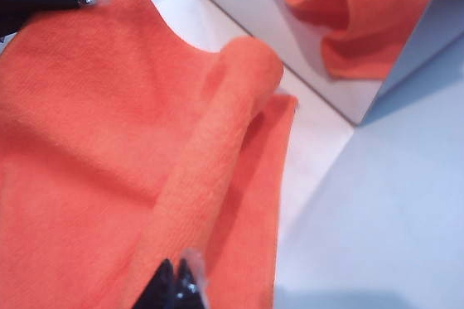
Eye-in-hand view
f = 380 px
### Is the cloth @ (121, 146) positioned less than 70 millimetres from the arm's fingertips? (yes/no)
No

